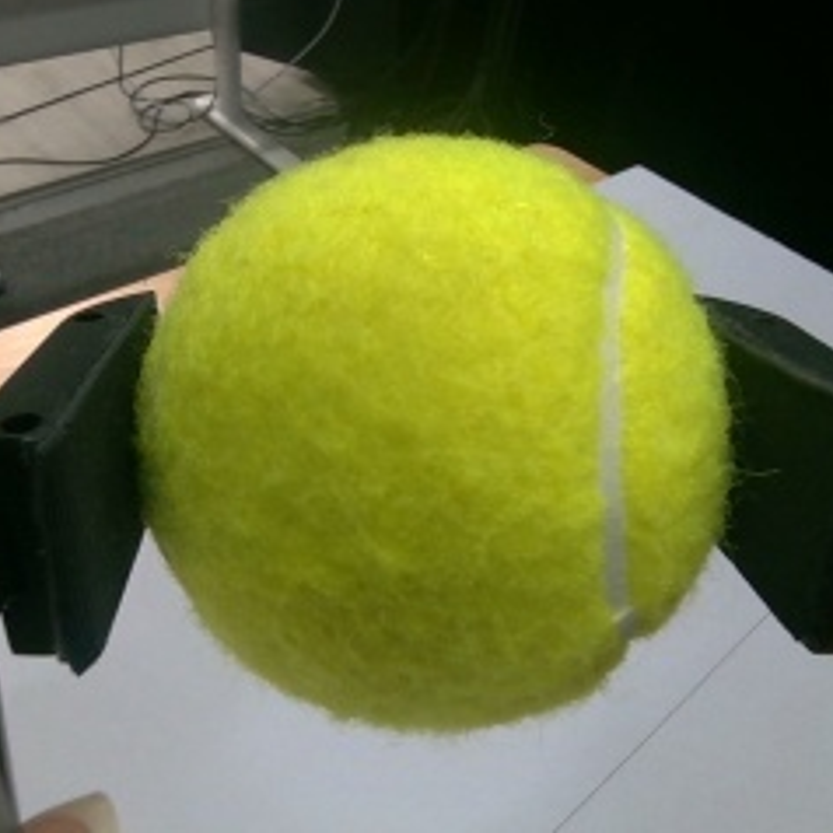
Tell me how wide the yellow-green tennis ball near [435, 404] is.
~6.8 centimetres
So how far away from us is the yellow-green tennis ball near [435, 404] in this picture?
~7.2 centimetres
